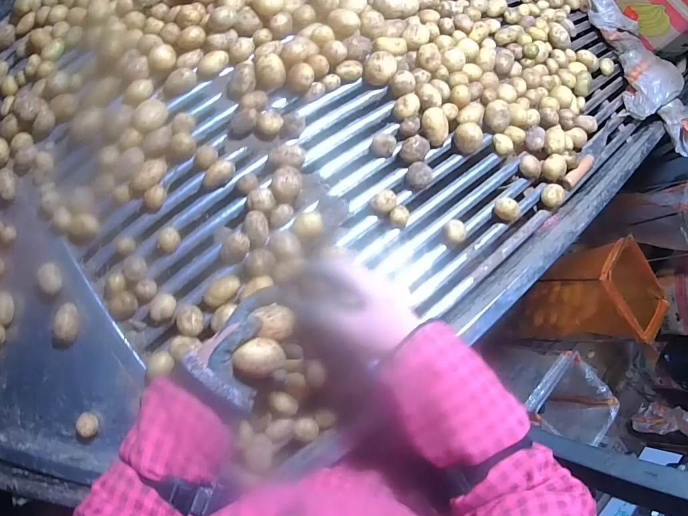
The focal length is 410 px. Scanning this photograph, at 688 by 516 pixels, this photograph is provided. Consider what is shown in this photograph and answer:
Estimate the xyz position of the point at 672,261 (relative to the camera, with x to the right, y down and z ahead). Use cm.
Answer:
(139.4, -0.9, 134.2)

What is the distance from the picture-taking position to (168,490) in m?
0.324

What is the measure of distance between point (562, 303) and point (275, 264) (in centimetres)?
117.3

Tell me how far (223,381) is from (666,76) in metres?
1.026

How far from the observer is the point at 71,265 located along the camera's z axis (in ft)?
1.562

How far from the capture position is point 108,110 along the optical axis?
486 millimetres

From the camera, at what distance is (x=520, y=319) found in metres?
1.351

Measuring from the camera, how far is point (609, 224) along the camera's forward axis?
4.525ft

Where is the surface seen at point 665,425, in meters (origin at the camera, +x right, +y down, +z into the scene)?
(1.422, 0.728, 1.291)

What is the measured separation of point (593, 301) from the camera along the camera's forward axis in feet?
4.110

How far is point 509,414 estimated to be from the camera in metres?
0.342

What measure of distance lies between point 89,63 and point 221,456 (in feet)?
1.939

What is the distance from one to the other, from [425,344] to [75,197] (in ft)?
1.625

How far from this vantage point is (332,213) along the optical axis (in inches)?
21.65

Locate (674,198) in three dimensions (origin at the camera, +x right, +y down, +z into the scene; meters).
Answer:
(1.216, -0.244, 1.153)

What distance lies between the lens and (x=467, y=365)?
1.184ft
